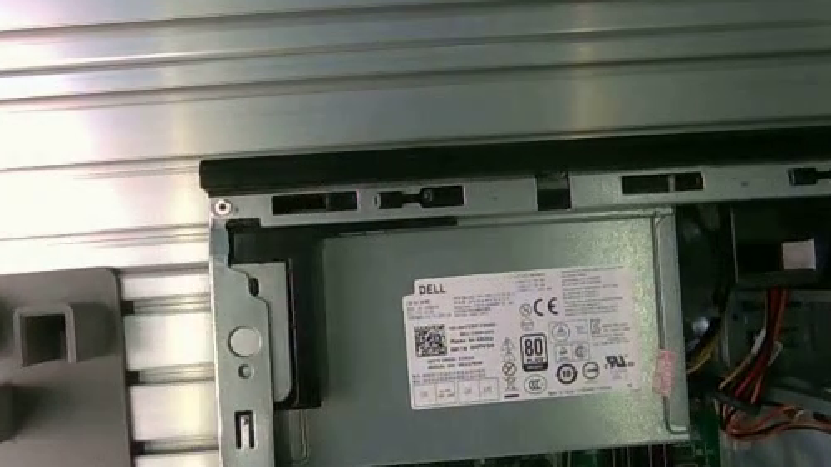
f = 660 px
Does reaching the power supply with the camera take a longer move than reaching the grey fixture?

no

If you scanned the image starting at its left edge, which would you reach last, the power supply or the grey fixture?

the power supply

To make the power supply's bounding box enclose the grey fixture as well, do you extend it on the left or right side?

left

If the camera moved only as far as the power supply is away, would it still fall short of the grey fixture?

yes

